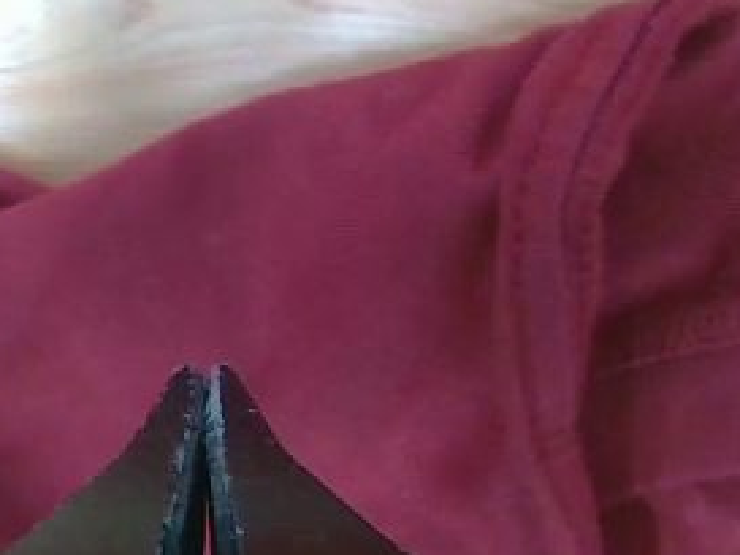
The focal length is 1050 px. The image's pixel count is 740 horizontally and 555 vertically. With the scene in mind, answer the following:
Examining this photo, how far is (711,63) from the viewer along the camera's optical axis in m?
0.141

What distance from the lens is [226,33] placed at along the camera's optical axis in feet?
0.538

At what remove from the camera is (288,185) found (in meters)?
0.161

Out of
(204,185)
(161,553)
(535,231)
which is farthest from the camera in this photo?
(204,185)

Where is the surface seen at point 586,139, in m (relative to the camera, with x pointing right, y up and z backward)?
(0.027, 0.018, -0.140)

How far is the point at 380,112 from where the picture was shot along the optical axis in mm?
155

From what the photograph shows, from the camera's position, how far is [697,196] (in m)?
0.148

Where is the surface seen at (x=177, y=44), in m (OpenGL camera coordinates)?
(-0.031, 0.038, -0.166)

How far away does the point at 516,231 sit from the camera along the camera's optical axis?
0.145 m

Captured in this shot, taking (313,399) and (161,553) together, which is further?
(313,399)

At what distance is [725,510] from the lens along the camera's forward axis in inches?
6.17

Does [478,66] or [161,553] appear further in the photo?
[478,66]

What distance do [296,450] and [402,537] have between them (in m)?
0.022

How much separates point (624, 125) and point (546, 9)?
2.3 cm

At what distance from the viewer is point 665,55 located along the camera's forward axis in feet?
0.450

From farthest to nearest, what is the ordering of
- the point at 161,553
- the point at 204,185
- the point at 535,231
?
the point at 204,185, the point at 535,231, the point at 161,553

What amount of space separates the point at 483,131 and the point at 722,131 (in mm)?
31

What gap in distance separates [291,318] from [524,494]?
0.044 metres

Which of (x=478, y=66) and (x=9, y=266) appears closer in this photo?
(x=478, y=66)

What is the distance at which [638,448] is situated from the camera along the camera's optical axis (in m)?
0.156

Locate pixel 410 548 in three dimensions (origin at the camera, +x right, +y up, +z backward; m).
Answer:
(0.006, -0.044, -0.175)

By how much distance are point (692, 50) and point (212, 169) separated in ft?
0.230
